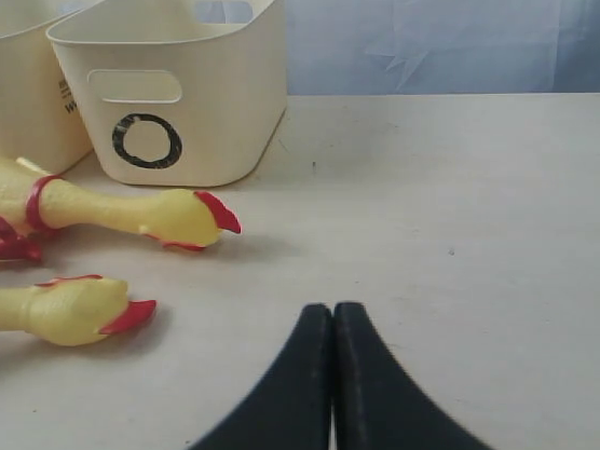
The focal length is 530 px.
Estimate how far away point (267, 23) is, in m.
0.50
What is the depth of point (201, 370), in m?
0.33
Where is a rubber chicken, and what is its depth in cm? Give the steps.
Position in the image: (79, 311)
Endpoints: (68, 278), (75, 346)
Size in the image = √((75 − 68)² + (346 − 278)²) = 68 px
True size ≈ 4.3 cm
Depth = focal length × true size / size in the image = 530 × 4.3 / 68 = 33.5 cm
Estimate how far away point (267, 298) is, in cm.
38.1
